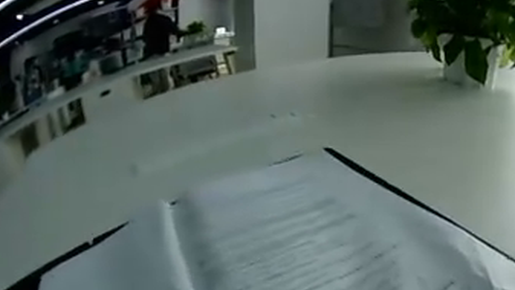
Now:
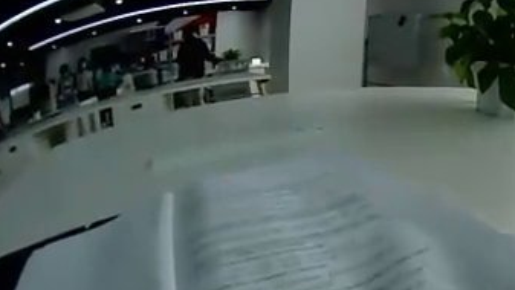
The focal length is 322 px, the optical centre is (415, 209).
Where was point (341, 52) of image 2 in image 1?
[307, 18]
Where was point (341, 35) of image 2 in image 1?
[306, 2]
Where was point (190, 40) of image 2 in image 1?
[153, 17]
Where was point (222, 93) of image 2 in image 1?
[189, 68]
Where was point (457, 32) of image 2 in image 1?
[423, 5]
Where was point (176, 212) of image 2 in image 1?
[176, 222]
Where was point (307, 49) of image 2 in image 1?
[273, 18]
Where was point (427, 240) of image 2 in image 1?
[399, 232]
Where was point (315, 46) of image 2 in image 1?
[280, 14]
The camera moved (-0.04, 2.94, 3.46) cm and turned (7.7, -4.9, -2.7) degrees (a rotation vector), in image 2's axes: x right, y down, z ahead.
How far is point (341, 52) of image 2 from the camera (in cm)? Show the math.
Match in image 1: (307, 18)
Lens distortion: too large to triangulate
Depth ≈ 258.4 cm
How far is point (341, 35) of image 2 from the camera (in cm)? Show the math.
Match in image 1: (306, 2)
Lens distortion: too large to triangulate
Depth ≈ 250.7 cm
